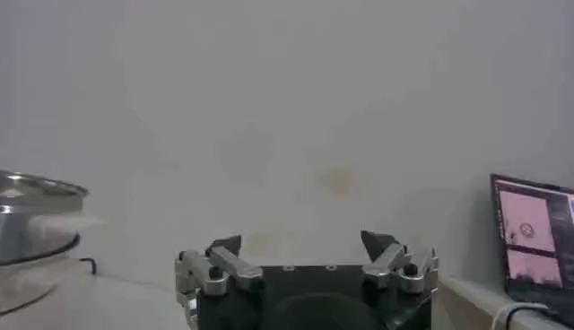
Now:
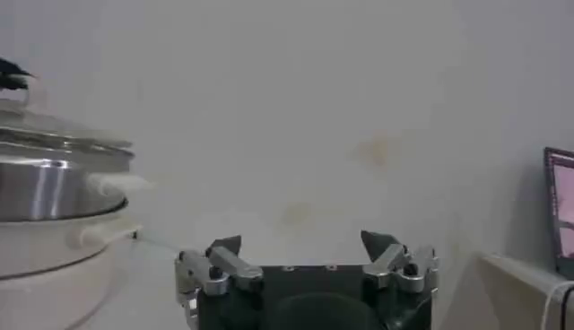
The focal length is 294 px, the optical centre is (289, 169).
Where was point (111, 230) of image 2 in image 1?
[57, 272]
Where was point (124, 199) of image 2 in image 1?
[75, 237]
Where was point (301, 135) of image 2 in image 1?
[264, 165]
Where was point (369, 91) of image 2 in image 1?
[329, 123]
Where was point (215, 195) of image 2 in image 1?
[179, 226]
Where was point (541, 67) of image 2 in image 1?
[482, 101]
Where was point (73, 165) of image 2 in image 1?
[16, 209]
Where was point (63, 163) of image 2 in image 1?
[5, 208]
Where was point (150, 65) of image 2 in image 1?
[114, 97]
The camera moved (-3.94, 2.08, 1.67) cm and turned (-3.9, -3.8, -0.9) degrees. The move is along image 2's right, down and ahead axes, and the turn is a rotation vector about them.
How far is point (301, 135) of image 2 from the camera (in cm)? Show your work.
Same point in image 1: (264, 165)
Lens distortion: small
Without the rotation = (264, 165) rotated by (3.9, 3.8, 0.9) degrees = (284, 145)
Shift in x = 284 - 301 = -17 px
Pixels from centre = 284 - 289 = -5 px
Depth = (focal length * move right - pixels from centre * move ahead) / shift = (294 * (-3.94) - (-5) * 1.67) / (-17) = (-1158.36 - (-8.35)) / (-17) = -1150.01 / (-17) = 67.6 cm
